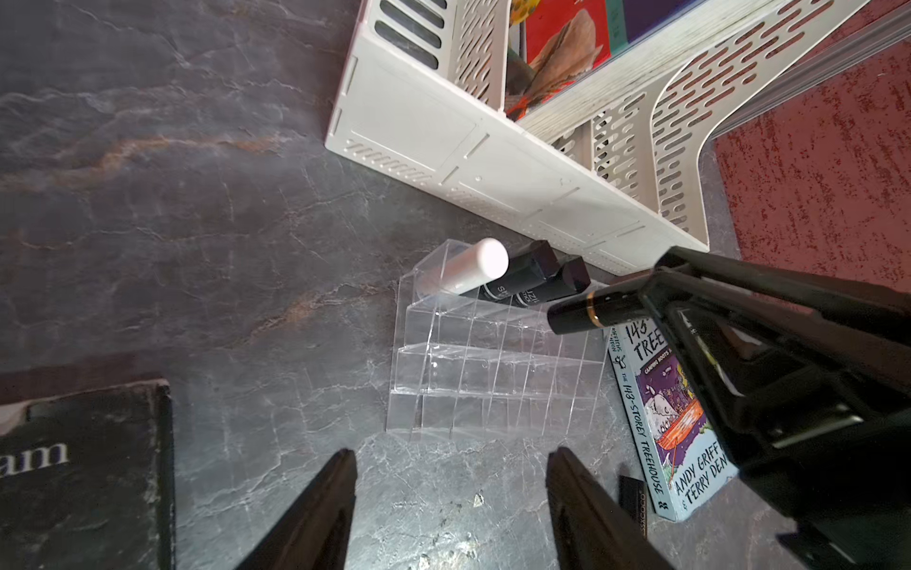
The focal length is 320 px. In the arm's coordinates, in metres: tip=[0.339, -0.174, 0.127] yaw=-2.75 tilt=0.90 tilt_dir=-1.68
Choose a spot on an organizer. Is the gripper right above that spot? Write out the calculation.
Organizer: pixel (488, 376)
Where the gripper would land: (352, 424)
Gap right in the picture ≈ 0.100 m
Gap up in the picture ≈ 0.027 m
Picture right, in the arm's axes = (cos(yaw), sin(yaw)) = (cos(-2.75), sin(-2.75)) = (-0.924, -0.382)
Picture up, in the arm's axes = (-sin(yaw), cos(yaw)) = (0.382, -0.924)
Move = gap right × picture right + gap up × picture up = 0.100 × (-0.924, -0.382) + 0.027 × (0.382, -0.924) = (-0.082, -0.063) m
Target = tip + move = (0.339, -0.174) + (-0.082, -0.063) = (0.257, -0.237) m
Length of the move = √((-0.082)² + (-0.063)²) = 0.103 m
Lined up (within 0.02 m)? 0.103 ≥ 0.02, so no
